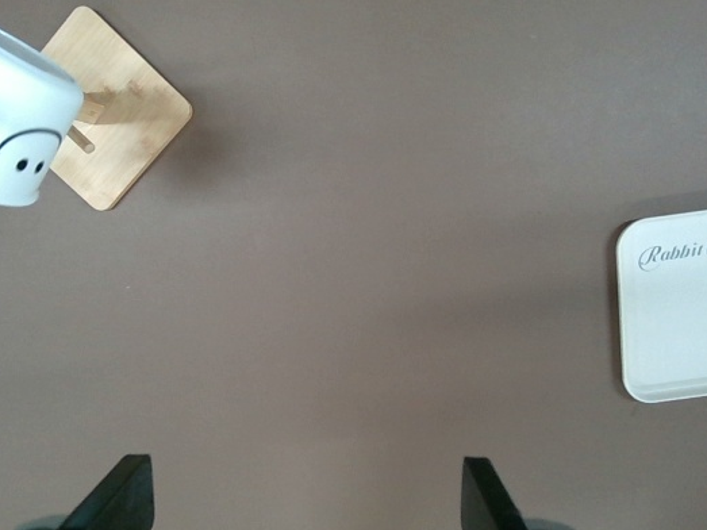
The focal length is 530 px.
distance camera the surface at (360,300)
I need it in cm.
Approx. 61.2 centimetres.
Check whether the distance from the camera to the surface at (318,141) is below 90 centimetres. (Y/N)
Y.
I'd like the distance from the camera to the surface at (590,357). I need it in cm.
Approx. 62.4 centimetres.
Estimate the camera's range to the surface at (419,87). I need it in cm.
Approx. 58.2 centimetres.
